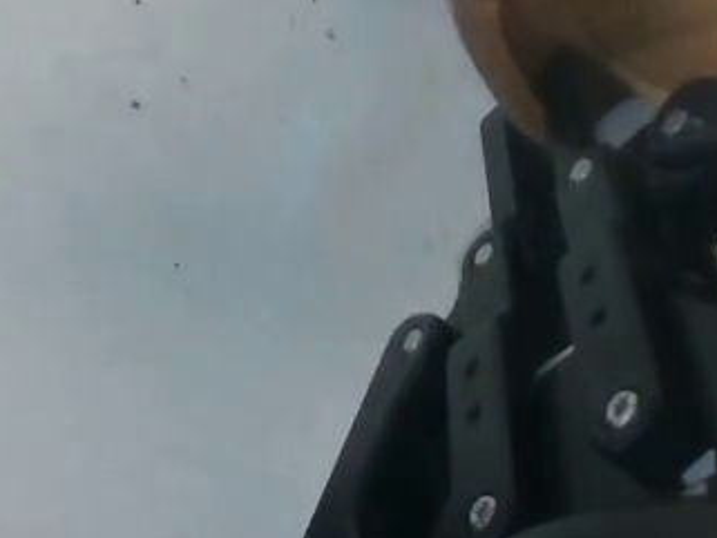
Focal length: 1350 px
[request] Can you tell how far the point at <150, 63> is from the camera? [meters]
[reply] 0.381 m
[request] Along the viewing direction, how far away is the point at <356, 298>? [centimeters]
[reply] 43.9 cm
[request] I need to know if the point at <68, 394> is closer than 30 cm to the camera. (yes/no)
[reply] no
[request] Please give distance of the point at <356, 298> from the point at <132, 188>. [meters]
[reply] 0.079 m
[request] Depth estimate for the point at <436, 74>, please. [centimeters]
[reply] 36.5 cm
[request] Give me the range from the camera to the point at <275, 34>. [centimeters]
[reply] 36.5 cm
